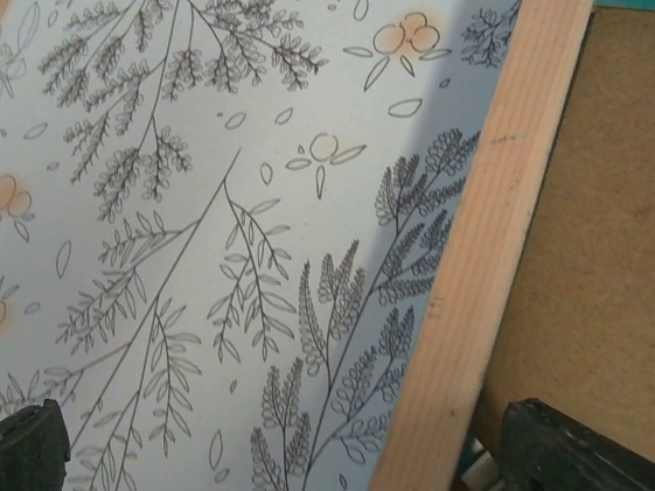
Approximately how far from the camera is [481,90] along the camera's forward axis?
136 millimetres

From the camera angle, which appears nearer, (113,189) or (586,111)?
(586,111)

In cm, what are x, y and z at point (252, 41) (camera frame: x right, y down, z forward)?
(-2.3, -6.4, 15.5)

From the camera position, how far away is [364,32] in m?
0.15

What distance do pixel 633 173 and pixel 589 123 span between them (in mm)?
14

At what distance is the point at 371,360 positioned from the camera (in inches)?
4.86

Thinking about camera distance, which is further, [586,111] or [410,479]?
[586,111]

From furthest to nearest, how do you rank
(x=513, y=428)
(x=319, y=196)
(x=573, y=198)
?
(x=319, y=196) → (x=573, y=198) → (x=513, y=428)

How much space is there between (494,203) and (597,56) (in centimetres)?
4.7

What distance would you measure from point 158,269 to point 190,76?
63 mm

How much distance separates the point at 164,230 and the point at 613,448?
0.12 m

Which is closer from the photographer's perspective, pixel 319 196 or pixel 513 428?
pixel 513 428

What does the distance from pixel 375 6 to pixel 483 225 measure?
8.1 cm

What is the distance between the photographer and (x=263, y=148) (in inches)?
5.70

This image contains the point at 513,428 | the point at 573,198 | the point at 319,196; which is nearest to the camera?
the point at 513,428

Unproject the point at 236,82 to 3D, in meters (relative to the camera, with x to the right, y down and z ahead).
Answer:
(-0.028, -0.050, 0.153)

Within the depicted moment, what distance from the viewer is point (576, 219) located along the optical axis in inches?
4.51

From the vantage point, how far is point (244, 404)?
12.7 centimetres

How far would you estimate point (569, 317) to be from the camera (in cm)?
11.0

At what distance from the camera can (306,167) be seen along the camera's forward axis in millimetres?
140

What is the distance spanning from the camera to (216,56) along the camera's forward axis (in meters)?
0.16

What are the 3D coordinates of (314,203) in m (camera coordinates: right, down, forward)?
(-0.004, -0.011, 0.137)

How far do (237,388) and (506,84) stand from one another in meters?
0.10
